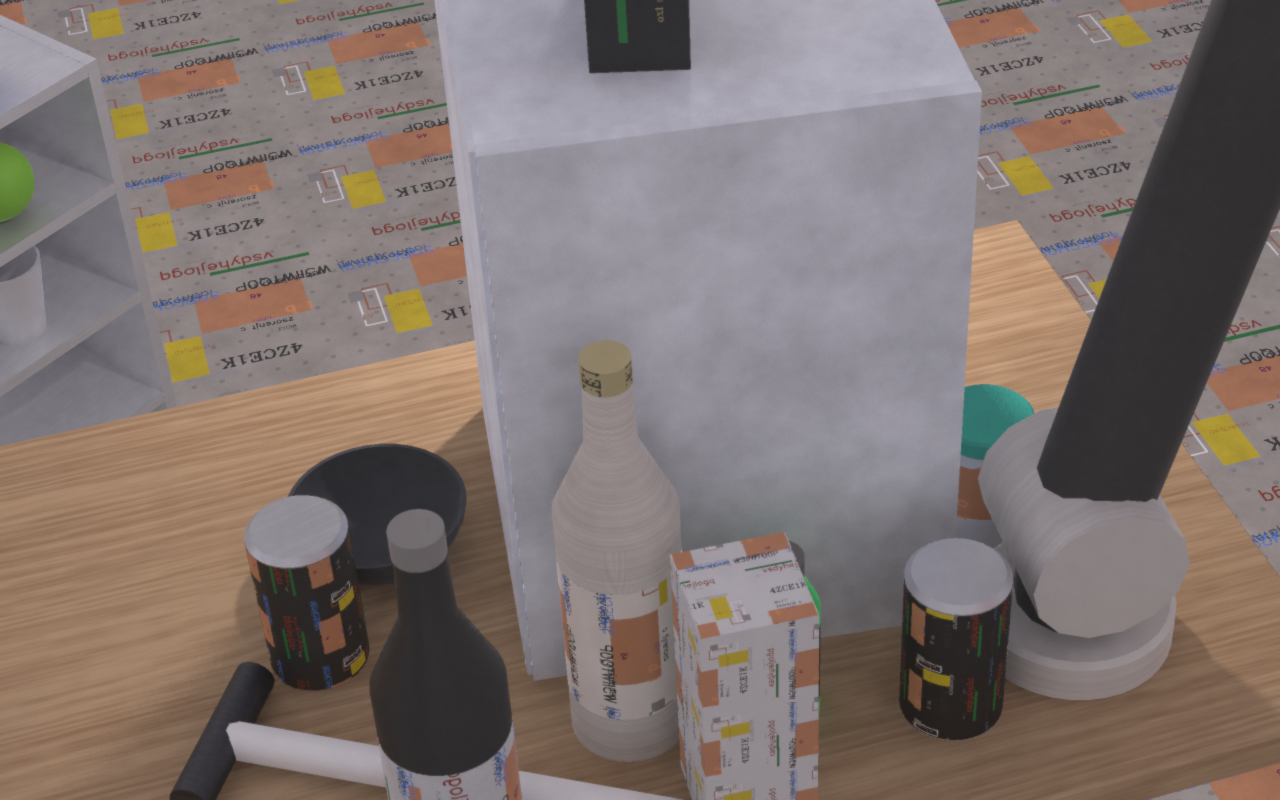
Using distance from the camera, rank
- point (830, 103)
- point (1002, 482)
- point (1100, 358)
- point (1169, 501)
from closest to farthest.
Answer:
point (830, 103)
point (1100, 358)
point (1002, 482)
point (1169, 501)

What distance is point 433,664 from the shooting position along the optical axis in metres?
1.239

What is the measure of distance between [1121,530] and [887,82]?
320mm

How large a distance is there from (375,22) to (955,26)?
0.913 metres

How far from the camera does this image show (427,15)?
3698mm

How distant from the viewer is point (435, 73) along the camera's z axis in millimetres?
3567

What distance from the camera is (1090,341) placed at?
4.544 feet

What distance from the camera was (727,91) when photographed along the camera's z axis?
1.296 metres

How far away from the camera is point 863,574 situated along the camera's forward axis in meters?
1.513

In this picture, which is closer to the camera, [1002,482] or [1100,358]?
[1100,358]

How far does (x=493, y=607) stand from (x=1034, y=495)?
38.0 cm

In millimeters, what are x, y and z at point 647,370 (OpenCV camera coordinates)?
(4, -17, 1373)

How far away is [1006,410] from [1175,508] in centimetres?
16.1

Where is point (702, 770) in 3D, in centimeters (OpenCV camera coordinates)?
(3.7, 22.0, 137.7)

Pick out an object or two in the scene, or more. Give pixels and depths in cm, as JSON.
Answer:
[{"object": "box", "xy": [746, 671], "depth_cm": 132.0}, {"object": "bottle", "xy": [617, 572], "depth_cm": 136.2}]

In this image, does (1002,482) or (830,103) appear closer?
(830,103)

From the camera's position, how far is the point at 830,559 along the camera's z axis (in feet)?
4.919

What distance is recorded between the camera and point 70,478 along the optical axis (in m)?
1.701
